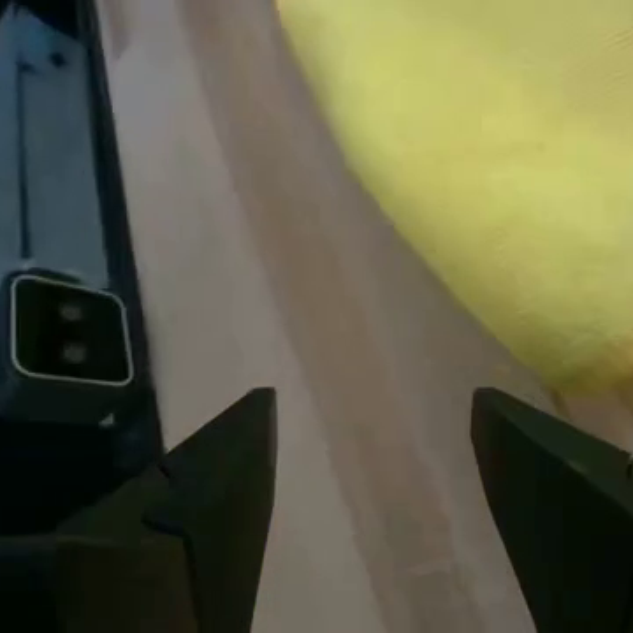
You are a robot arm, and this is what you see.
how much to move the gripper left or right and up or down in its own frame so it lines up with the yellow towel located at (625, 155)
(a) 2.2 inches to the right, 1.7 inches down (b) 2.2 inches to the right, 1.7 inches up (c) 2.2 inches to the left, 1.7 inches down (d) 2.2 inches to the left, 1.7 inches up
(b) 2.2 inches to the right, 1.7 inches up
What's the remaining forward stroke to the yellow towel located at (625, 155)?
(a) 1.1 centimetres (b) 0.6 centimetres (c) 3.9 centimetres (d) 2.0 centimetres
(c) 3.9 centimetres
